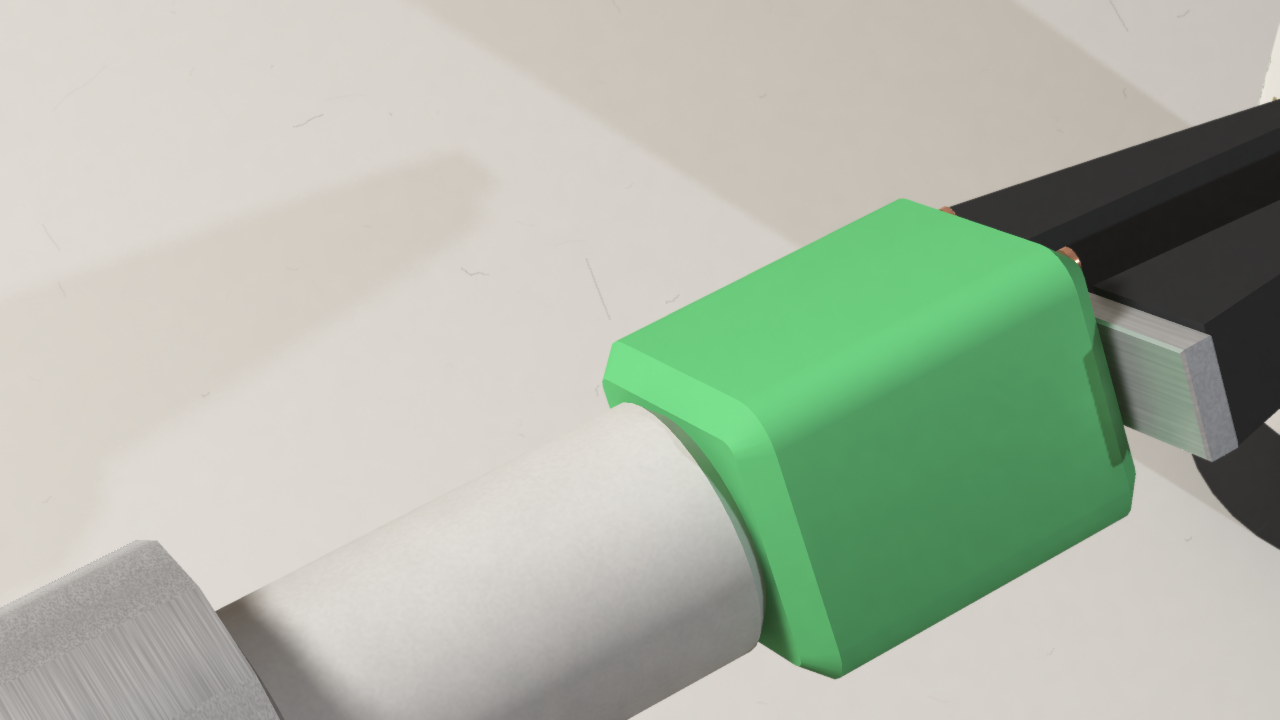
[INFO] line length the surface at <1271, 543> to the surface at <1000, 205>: 8.8 in
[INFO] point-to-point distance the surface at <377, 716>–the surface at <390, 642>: 0.4 in
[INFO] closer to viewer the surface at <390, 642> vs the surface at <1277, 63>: the surface at <390, 642>
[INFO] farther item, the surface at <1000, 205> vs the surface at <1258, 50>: the surface at <1258, 50>
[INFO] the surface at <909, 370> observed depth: 17.0 in
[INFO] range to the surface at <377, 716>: 16.2 in
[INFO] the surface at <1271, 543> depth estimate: 27.4 in
